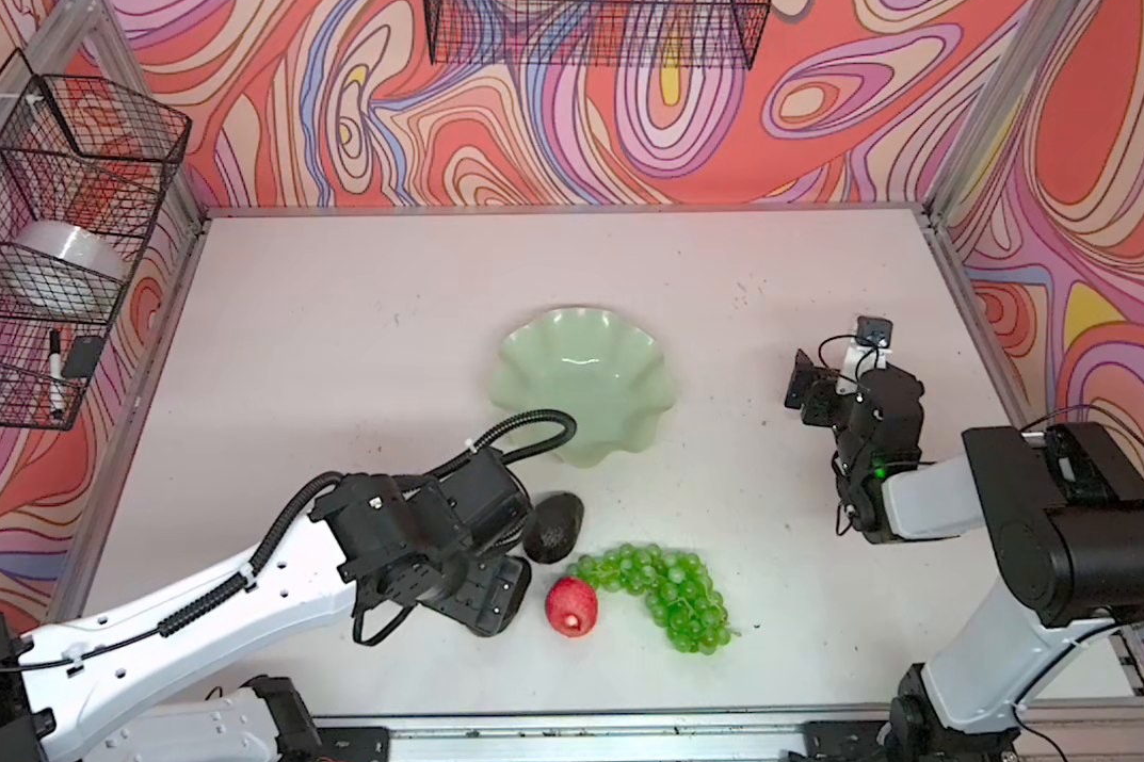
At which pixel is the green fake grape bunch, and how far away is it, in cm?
(679, 594), 82.0 cm
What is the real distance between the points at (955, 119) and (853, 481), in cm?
67.3
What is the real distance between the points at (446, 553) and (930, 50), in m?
0.943
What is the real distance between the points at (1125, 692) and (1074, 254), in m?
0.493
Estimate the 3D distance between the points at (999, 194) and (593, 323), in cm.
63.9
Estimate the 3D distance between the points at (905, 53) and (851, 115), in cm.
11.5
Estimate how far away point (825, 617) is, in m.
0.851
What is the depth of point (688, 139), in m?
1.191
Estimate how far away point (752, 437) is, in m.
0.991
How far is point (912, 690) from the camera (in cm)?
68.8
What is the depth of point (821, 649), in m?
0.831
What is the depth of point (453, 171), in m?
1.227
